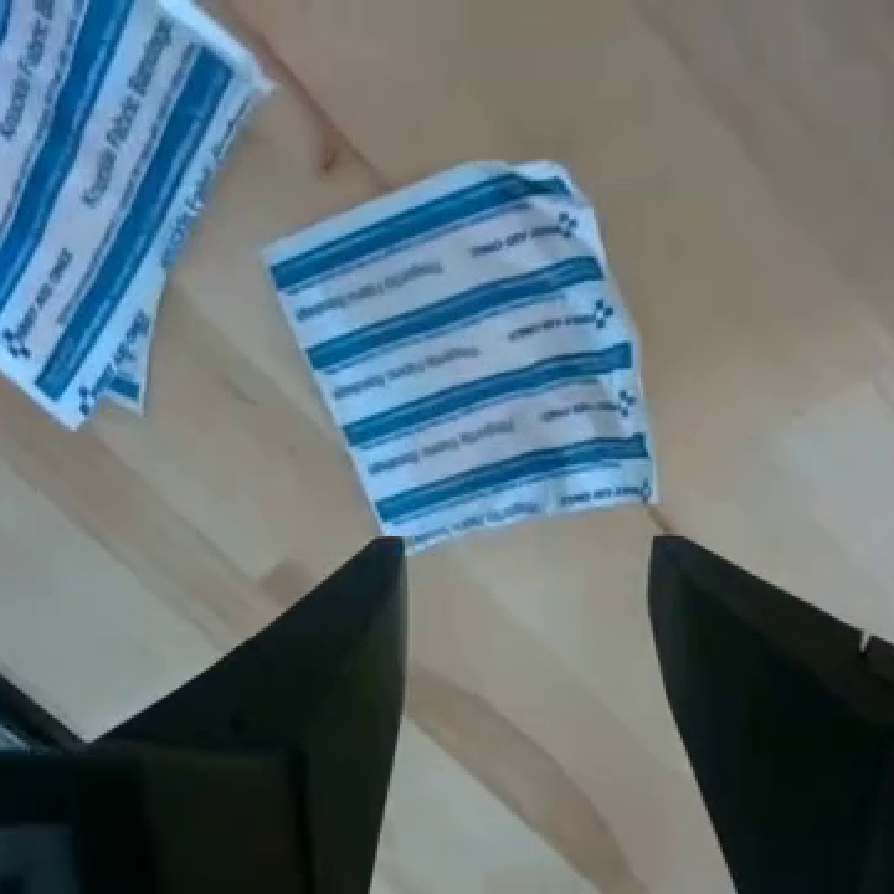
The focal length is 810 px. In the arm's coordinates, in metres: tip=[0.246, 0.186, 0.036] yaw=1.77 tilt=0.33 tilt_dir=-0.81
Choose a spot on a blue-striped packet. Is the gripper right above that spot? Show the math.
Blue-striped packet: at (465, 346)
Spot straight below the gripper: (597, 434)
Gap right in the picture ≈ -0.024 m
Gap up in the picture ≈ 0.014 m
Picture right, in the arm's axes = (cos(yaw), sin(yaw)) = (cos(1.77), sin(1.77)) = (-0.198, 0.980)
Picture up, in the arm's axes = (-sin(yaw), cos(yaw)) = (-0.980, -0.198)
Move = gap right * picture right + gap up * picture up = -0.024 * (-0.198, 0.980) + 0.014 * (-0.980, -0.198) = (-0.009, -0.026) m
Target = tip + move = (0.246, 0.186) + (-0.009, -0.026) = (0.237, 0.160) m
Length of the move = sqrt((-0.009)^2 + (-0.026)^2) = 0.028 m
Lined up (within 0.02 m)? 0.028 >= 0.02, so no
